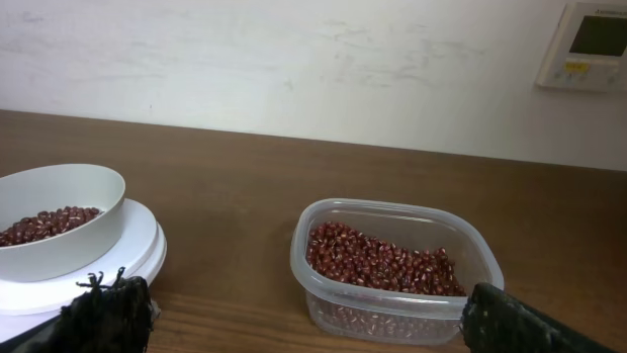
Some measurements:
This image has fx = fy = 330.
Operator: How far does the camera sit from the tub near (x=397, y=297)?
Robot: It's 0.220 m away.
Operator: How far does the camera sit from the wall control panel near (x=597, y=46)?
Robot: It's 0.503 m away.
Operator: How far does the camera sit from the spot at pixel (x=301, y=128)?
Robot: It's 0.622 m away.
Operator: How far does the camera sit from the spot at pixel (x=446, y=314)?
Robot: It's 0.221 m away.
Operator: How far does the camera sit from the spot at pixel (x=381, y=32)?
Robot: It's 0.534 m away.
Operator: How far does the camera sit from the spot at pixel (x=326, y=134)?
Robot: It's 0.623 m away.
